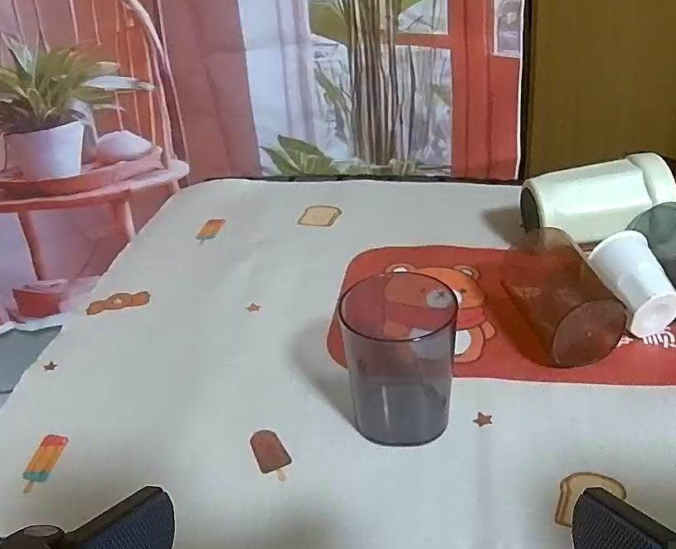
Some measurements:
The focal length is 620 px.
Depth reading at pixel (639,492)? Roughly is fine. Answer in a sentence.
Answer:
From the viewpoint of this photo, pixel (639,492) is 318 millimetres away.
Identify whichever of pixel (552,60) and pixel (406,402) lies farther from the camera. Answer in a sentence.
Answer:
Of the two, pixel (552,60) and pixel (406,402), the farther is pixel (552,60).
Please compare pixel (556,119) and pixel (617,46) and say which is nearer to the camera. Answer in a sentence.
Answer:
Between pixel (556,119) and pixel (617,46), the one closer to the camera is pixel (617,46).
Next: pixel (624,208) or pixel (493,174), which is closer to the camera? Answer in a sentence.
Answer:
Of pixel (493,174) and pixel (624,208), the one nearer the lens is pixel (624,208).
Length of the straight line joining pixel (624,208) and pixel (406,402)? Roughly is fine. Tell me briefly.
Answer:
distance from pixel (624,208) to pixel (406,402) is roughly 287 millimetres
